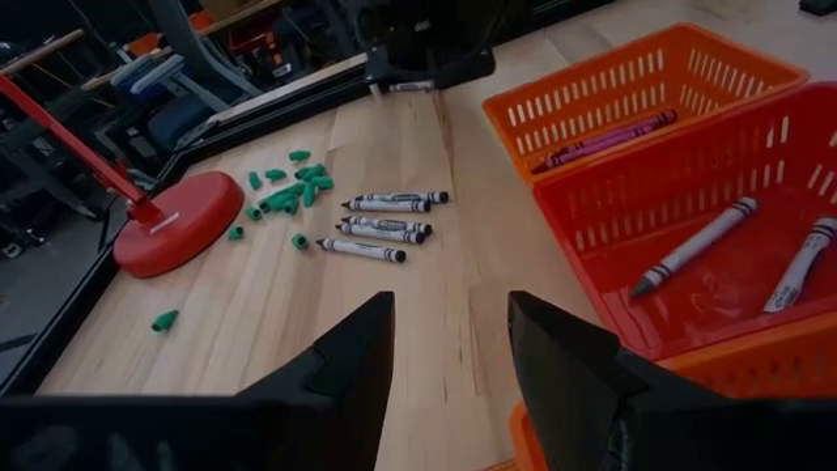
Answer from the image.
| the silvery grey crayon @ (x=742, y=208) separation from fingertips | 20.6 cm |
